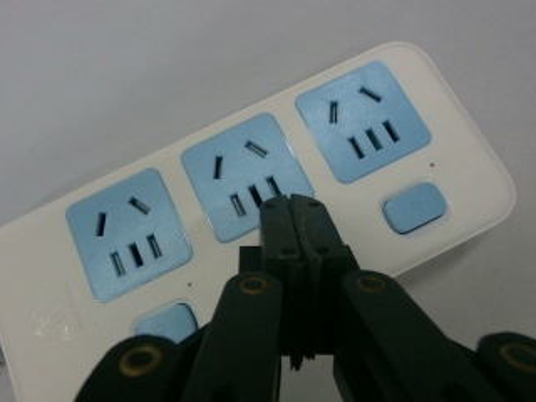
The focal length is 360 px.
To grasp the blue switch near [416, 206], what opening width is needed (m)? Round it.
0.01 m
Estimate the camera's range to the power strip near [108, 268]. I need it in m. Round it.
0.12 m
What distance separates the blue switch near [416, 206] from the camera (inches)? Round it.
4 in
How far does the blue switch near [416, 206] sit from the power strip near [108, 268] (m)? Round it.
0.10 m
